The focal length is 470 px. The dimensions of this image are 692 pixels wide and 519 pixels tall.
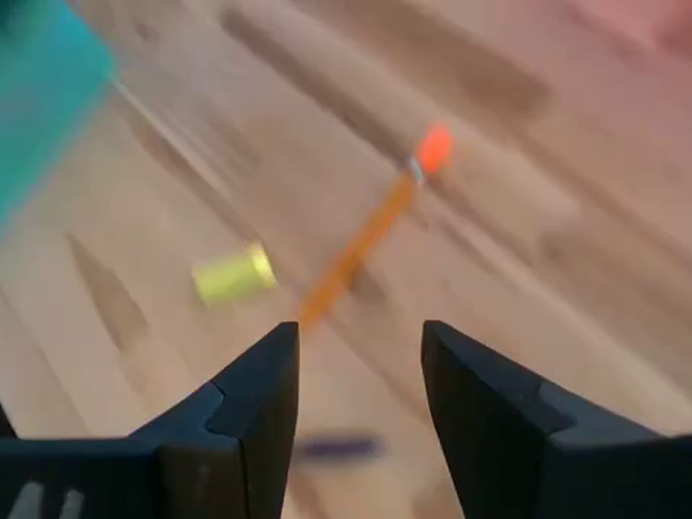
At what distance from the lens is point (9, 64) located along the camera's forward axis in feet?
1.271

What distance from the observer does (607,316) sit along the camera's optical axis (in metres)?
0.231

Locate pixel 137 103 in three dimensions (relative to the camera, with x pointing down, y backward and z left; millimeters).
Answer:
(-121, -352, 161)

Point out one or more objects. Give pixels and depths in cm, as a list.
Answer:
- orange pencil (355, 248): 26.9 cm
- yellow eraser (235, 271): 28.6 cm

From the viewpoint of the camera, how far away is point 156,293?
1.009 ft

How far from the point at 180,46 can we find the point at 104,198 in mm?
129

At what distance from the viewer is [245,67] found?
0.321m

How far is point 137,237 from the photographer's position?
0.324 meters

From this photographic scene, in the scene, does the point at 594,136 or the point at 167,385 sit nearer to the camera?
the point at 594,136

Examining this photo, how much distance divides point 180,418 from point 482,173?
0.230m

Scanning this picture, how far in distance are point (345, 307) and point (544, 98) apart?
0.157 metres

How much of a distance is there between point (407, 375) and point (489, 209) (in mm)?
98

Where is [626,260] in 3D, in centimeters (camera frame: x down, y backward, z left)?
(0.0, -23.3, -13.6)

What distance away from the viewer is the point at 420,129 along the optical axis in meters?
0.273

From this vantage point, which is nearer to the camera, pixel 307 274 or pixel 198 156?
pixel 307 274

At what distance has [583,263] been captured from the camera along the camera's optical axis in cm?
23.8

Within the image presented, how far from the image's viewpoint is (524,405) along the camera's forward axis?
6.7 centimetres

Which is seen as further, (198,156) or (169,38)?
(169,38)
